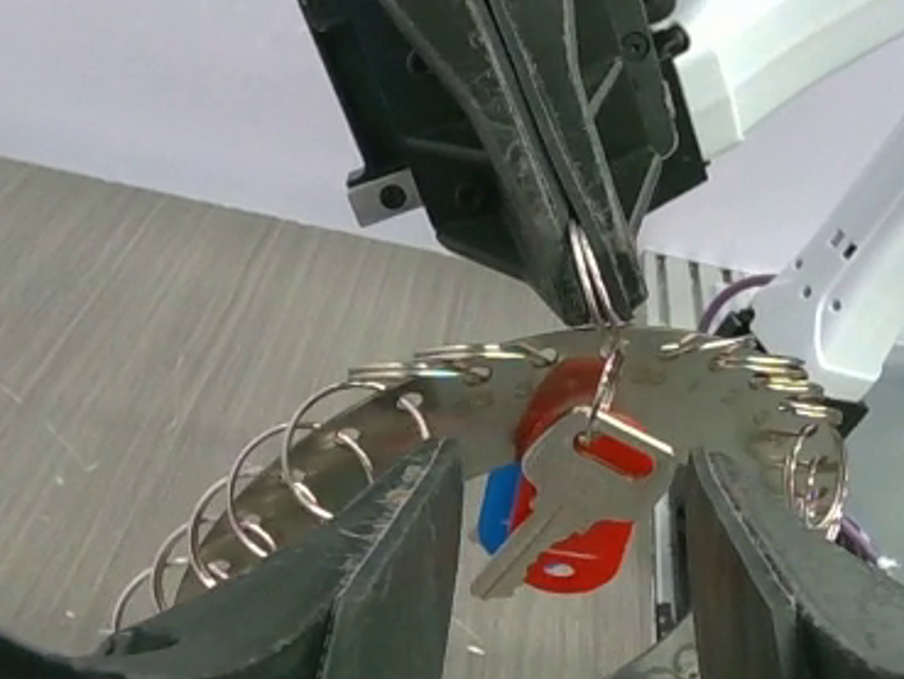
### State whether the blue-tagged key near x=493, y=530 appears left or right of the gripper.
Left

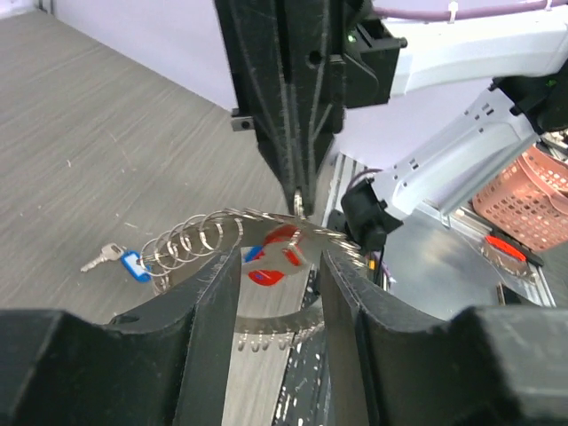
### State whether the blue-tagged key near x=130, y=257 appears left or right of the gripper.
Left

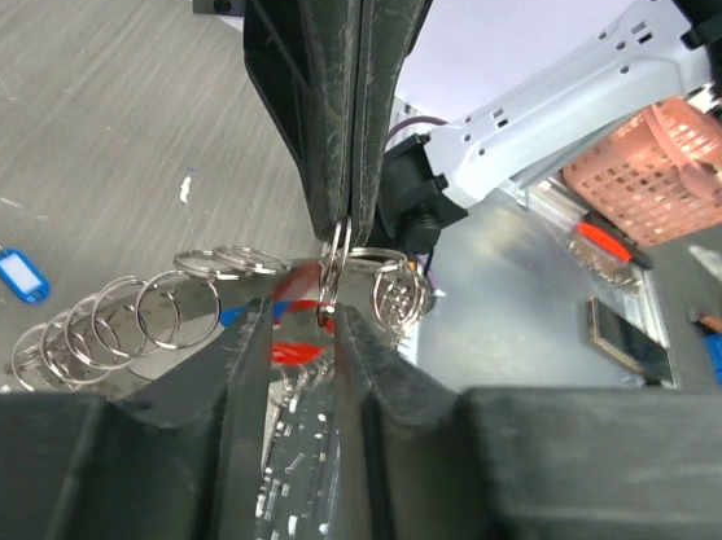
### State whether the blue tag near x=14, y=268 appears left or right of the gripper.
Left

